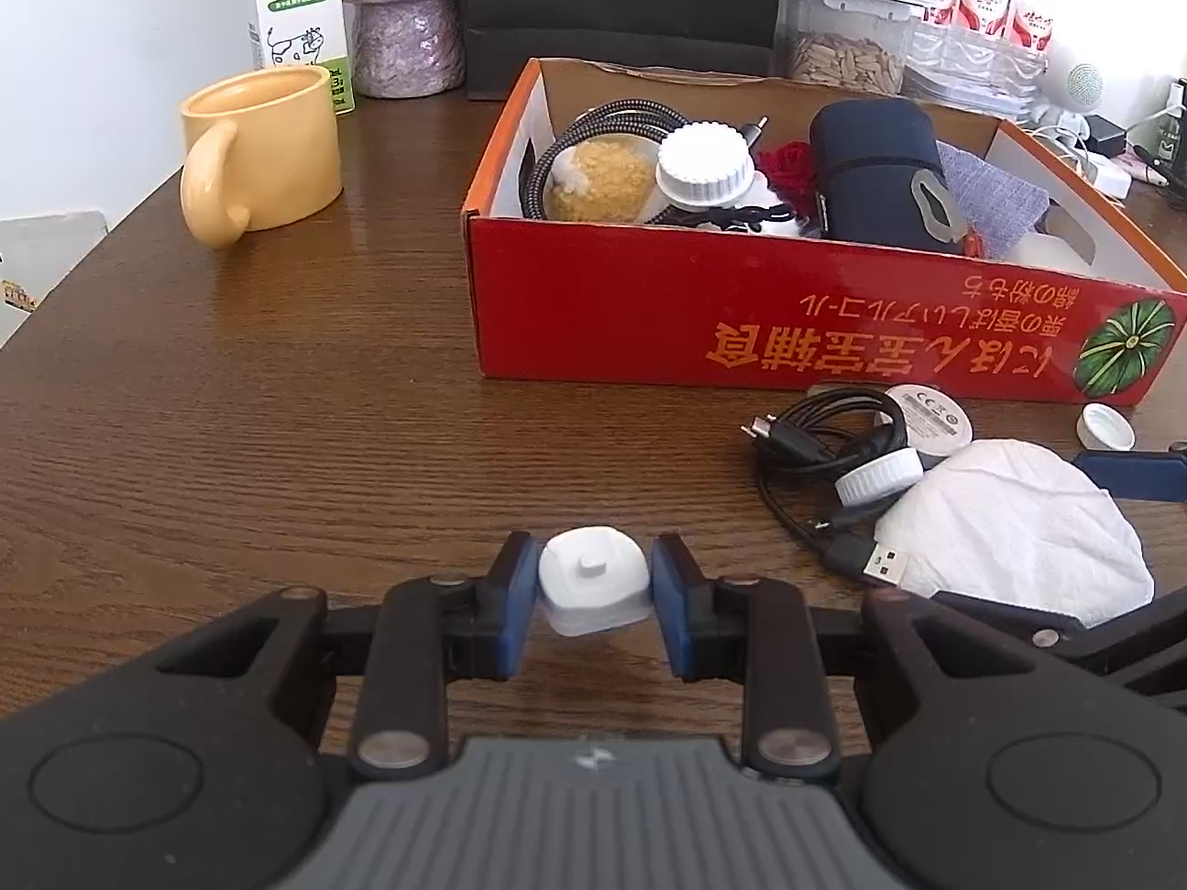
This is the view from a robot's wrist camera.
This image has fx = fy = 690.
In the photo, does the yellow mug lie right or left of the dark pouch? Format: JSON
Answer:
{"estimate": "left"}
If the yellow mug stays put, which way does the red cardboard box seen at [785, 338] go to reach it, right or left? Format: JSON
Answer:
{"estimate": "left"}
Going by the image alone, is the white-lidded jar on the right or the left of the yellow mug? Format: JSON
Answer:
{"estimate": "right"}
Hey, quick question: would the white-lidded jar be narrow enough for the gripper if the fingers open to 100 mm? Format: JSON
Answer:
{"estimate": true}
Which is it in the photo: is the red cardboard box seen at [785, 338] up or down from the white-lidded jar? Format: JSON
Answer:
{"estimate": "down"}
